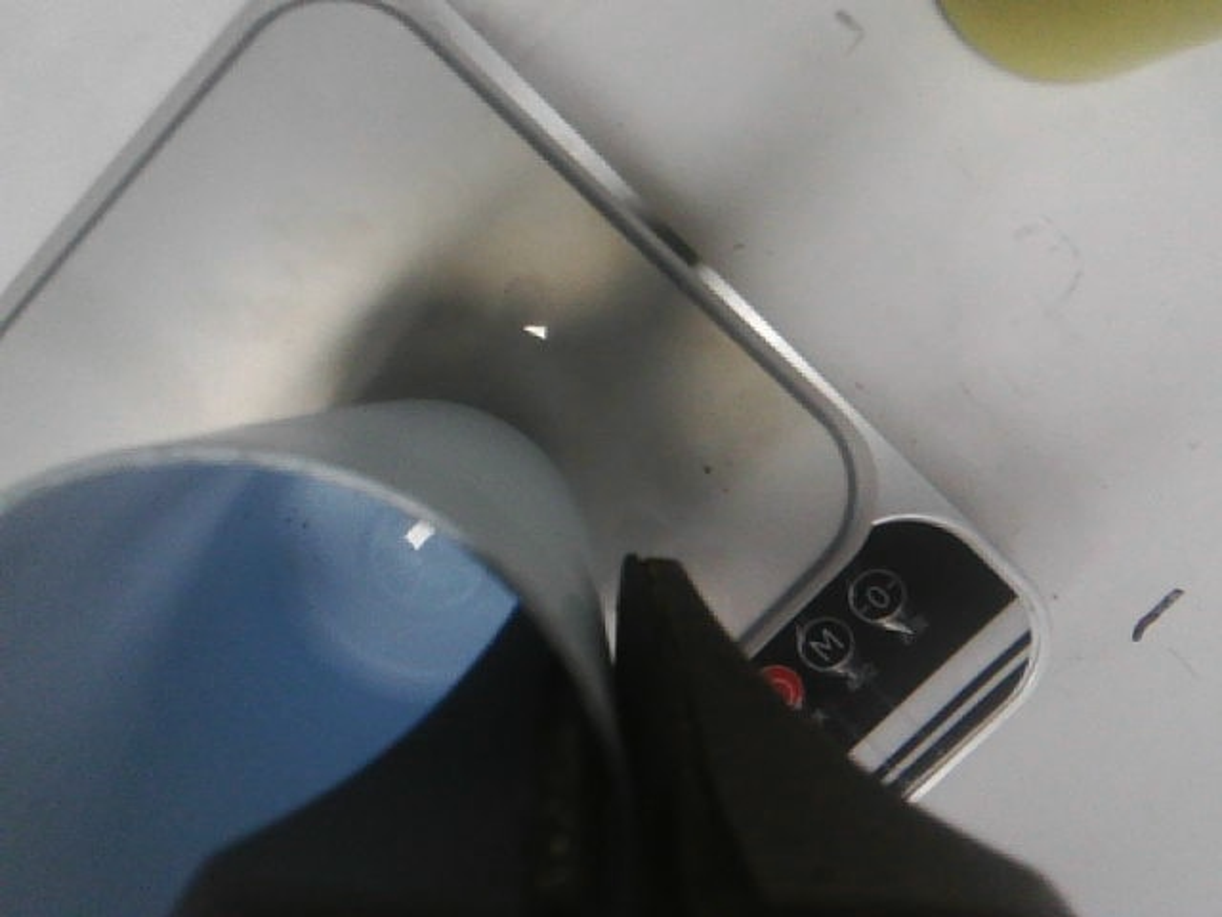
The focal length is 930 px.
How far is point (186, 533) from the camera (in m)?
0.142
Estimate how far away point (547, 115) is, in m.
0.163
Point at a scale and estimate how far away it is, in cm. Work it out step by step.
Pixel: (354, 218)
Opposite edges: (84, 198), (933, 488)
Apparent size = sqrt((933 - 84)^2 + (488 - 198)^2) = 897 px
Real size: about 16.5 cm
Depth = focal length * real size / apparent size = 930 * 16.5 / 897 = 17.1 cm
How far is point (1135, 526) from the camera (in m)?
0.206
